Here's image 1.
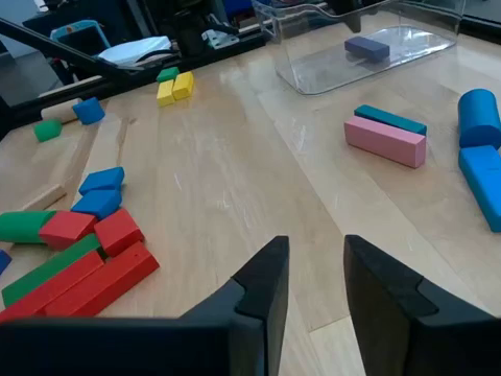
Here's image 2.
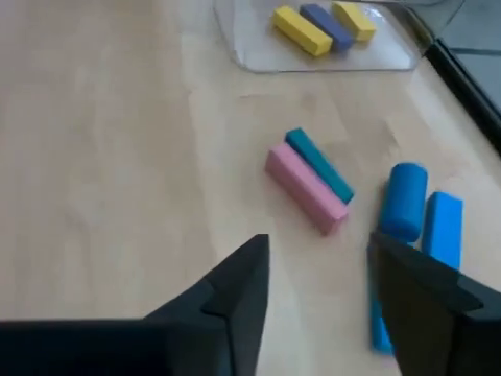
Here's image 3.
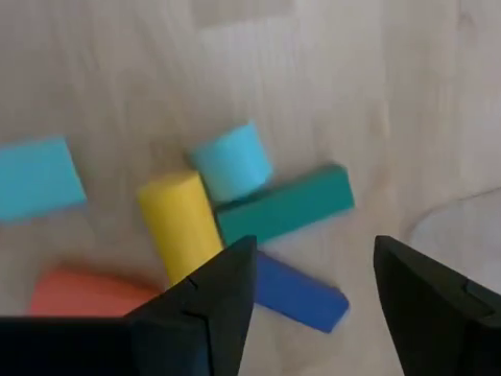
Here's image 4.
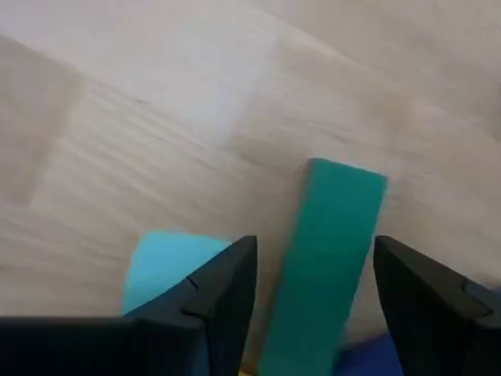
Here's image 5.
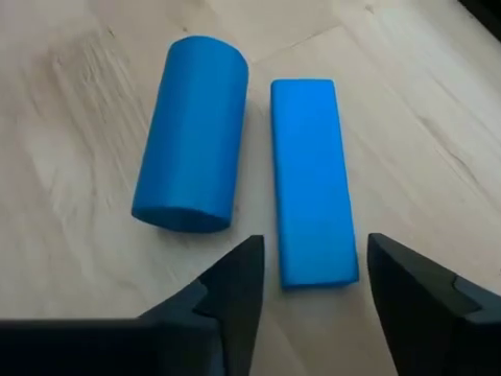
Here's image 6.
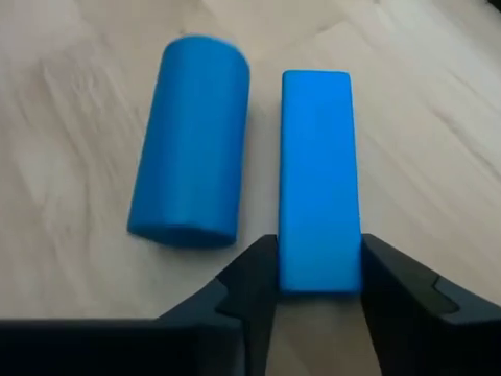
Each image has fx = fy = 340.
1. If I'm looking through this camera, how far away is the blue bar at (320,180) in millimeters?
89
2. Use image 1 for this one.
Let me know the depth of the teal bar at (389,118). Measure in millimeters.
288
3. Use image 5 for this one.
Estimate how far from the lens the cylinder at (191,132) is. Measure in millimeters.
104
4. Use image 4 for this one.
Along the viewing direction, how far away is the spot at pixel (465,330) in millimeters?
57
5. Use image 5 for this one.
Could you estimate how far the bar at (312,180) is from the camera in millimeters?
112
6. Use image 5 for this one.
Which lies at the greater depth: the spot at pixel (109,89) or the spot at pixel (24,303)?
spot at pixel (109,89)
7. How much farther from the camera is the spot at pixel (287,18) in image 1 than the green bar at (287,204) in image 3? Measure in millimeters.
195
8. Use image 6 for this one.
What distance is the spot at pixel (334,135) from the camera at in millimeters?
92
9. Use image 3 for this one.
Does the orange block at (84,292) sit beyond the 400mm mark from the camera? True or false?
False.
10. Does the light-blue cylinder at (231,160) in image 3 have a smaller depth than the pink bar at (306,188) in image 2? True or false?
True.
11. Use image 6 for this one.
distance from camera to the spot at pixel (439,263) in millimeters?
88
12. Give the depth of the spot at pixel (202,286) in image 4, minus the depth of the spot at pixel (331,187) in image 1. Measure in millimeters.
-208
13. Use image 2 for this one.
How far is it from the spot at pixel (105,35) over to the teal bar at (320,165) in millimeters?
251
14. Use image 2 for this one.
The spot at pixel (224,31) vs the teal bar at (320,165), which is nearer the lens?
teal bar at (320,165)
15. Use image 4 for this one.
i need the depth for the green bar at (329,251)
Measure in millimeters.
110
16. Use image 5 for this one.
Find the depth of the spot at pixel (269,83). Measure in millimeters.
144
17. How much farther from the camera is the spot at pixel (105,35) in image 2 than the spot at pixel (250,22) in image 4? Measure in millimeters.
227
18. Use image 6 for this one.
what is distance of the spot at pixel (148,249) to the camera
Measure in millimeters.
93
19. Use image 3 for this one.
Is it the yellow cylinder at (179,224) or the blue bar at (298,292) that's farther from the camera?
blue bar
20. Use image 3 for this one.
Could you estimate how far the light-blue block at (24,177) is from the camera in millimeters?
146
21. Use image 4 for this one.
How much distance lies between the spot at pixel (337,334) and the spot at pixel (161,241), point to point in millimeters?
68
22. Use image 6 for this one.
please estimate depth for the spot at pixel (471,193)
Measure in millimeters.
93
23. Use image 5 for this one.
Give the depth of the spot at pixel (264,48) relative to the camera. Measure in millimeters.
151
